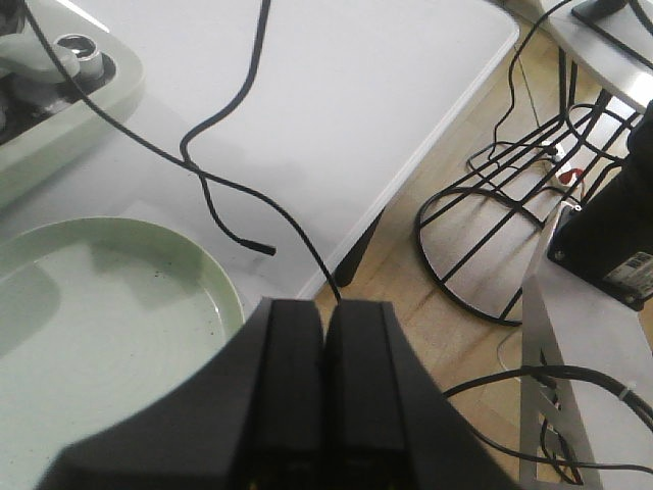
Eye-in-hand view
the spot at (134,59) distance from lens: 16 in
the spot at (388,310) distance from lens: 4 in
the spot at (68,98) distance from lens: 14 in
